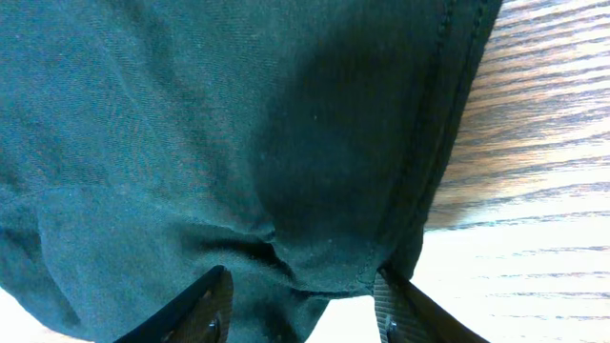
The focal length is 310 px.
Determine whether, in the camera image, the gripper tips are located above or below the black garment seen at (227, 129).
below
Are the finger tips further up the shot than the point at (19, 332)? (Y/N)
Y
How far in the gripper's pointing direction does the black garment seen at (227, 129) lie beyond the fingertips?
3.5 cm
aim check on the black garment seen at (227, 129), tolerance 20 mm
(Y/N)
N
